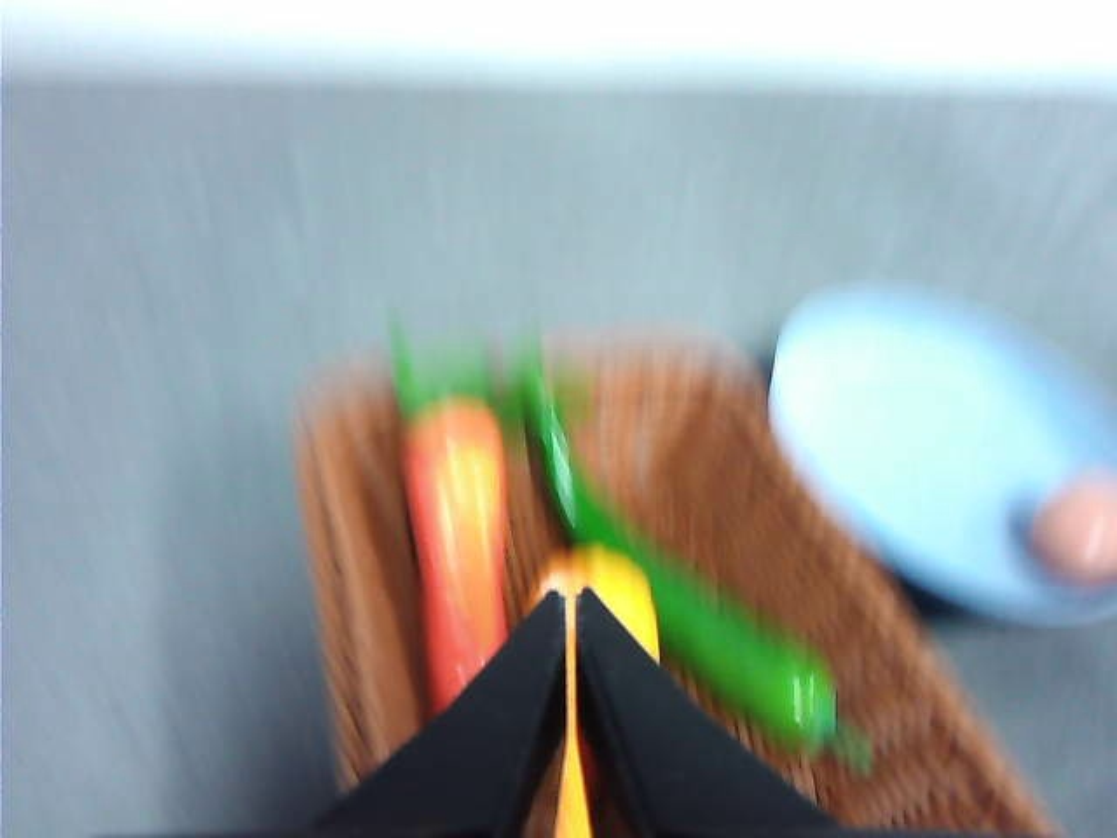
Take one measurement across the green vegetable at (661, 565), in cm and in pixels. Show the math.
Real span ≈ 16.5 cm
Edge pixels: (525, 420), (827, 743)
Apparent span = √((827 − 525)² + (743 − 420)²) = 442 px
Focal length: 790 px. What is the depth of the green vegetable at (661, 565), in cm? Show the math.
Distance from the camera = focal length × real span ÷ apparent span = 790 × 16.5 ÷ 442 = 29.5 cm
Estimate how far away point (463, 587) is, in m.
0.27
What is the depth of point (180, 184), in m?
0.48
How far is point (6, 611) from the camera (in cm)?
28.6
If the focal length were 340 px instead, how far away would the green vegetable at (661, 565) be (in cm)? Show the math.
Distance from the camera = focal length × real span ÷ apparent span = 340 × 16.5 ÷ 442 = 12.7 cm
